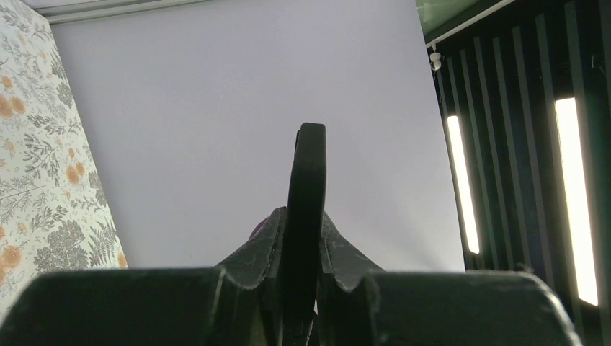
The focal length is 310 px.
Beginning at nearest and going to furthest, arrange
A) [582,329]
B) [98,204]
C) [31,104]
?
1. [31,104]
2. [98,204]
3. [582,329]

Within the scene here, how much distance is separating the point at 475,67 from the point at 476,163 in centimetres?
75.0

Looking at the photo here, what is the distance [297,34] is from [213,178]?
0.445 meters

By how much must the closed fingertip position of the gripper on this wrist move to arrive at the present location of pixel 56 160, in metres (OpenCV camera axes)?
(-0.481, -0.049, 0.442)

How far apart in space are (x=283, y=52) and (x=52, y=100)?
53.2 centimetres

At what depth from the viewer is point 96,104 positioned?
758mm

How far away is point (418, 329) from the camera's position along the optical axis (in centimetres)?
3.0

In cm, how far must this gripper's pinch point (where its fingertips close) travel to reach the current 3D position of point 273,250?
5.8

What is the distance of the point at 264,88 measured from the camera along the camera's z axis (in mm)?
828

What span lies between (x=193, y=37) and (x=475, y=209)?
2.611m

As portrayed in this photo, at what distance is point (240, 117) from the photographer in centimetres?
82.4

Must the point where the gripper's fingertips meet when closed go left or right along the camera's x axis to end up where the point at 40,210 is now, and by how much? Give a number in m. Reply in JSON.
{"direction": "left", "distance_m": 0.442}

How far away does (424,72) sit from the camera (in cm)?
89.5

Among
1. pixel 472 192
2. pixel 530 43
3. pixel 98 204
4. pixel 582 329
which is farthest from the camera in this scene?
pixel 472 192

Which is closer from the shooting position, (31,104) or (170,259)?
(31,104)

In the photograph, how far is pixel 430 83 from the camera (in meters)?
0.901

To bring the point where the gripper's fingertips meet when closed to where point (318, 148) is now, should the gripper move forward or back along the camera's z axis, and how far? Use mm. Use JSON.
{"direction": "back", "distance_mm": 33}

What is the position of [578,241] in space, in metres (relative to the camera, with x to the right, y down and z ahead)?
(1.596, 0.380, 1.798)

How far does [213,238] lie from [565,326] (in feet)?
2.845

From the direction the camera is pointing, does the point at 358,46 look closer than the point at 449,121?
Yes

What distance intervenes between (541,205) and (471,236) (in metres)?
0.882

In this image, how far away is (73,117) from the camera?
69.4cm

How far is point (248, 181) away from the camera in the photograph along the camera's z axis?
0.842 metres

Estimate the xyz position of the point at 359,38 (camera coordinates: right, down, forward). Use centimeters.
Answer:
(14.5, -38.2, 85.7)

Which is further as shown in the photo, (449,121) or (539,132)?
(449,121)

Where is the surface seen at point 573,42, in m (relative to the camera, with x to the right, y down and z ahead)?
(1.344, -0.675, 1.544)

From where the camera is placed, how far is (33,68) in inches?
23.46
